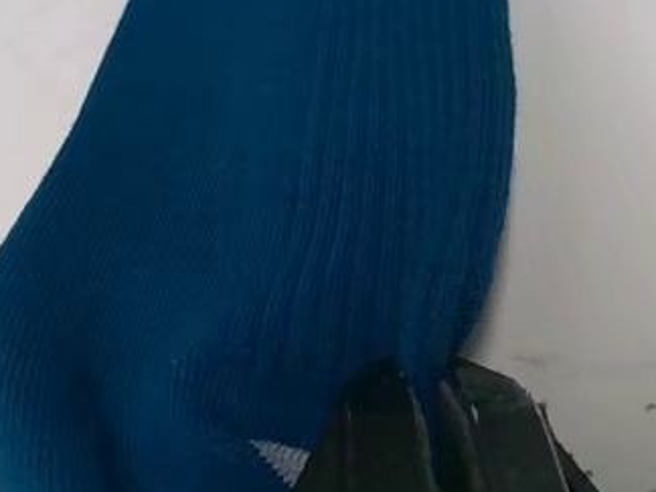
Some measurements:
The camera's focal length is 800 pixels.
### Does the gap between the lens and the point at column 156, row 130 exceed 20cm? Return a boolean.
False

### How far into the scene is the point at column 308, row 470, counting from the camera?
7.1cm.

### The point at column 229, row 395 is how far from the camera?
9.8cm.

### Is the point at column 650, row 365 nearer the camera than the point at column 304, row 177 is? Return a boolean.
True

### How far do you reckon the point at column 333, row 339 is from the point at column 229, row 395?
1.5cm.

